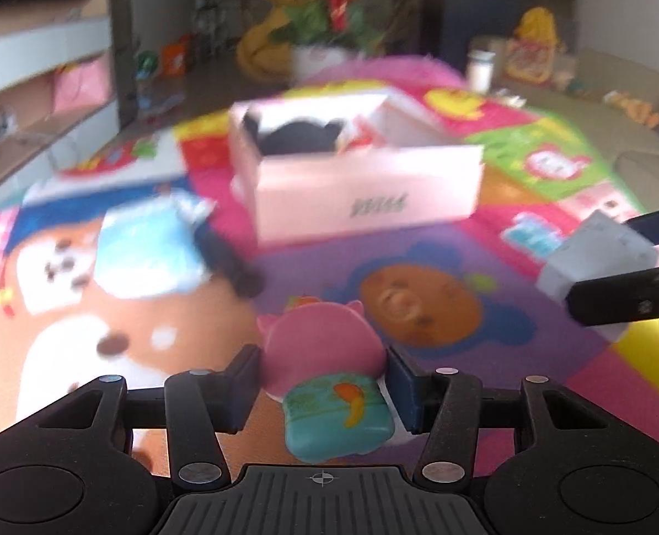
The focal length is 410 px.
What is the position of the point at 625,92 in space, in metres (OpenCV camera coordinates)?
(1.421, -0.818, 1.469)

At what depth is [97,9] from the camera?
1685 millimetres

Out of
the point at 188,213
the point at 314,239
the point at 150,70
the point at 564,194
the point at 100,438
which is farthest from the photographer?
the point at 150,70

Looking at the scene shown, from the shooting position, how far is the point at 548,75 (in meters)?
1.659

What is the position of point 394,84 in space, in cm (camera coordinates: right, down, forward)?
(12.2, -34.0, 70.9)

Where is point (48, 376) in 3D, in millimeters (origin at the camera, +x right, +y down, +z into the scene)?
(-161, 65, 192)

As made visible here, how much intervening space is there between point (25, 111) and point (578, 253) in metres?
2.208

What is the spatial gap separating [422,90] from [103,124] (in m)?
1.865

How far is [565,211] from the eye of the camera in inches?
16.80

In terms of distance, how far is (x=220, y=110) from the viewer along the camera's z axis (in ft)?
8.125

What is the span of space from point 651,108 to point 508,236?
168.3 centimetres

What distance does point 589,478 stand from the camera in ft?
0.173

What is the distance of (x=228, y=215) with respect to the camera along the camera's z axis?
35.0 centimetres

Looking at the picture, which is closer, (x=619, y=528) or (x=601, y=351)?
(x=619, y=528)

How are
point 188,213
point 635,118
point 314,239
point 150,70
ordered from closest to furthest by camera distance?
point 188,213
point 314,239
point 635,118
point 150,70

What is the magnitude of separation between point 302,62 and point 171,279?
3.908ft

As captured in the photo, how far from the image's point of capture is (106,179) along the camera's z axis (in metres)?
0.399

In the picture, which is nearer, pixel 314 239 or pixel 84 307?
pixel 84 307

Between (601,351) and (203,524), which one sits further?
(601,351)

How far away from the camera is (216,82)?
325.2 cm

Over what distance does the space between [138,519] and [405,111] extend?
457 millimetres

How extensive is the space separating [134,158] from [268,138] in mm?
197

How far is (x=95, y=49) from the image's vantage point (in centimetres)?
169.3
